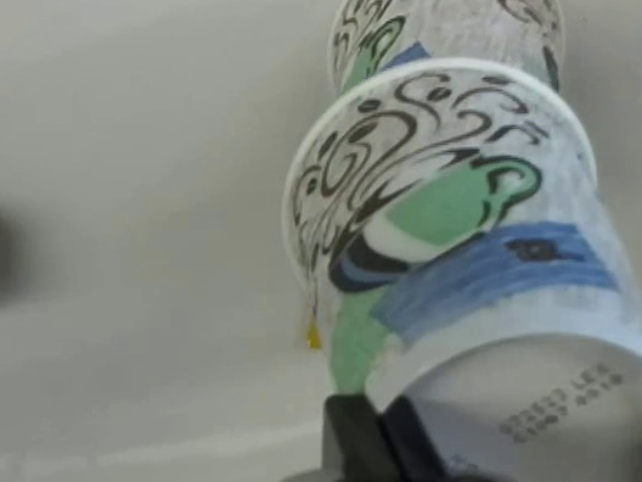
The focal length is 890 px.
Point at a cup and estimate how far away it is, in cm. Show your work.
Pixel: (459, 259)
Endpoints: (328, 361), (622, 247)
Size in the image = sqrt((622 - 328)^2 + (361 - 247)^2) = 315 px
Real size: about 6.3 cm
Distance from the camera = focal length * real size / size in the image = 890 * 6.3 / 315 = 17.8 cm
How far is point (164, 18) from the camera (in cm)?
35.4
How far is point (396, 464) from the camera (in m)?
0.139
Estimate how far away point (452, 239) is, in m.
0.177
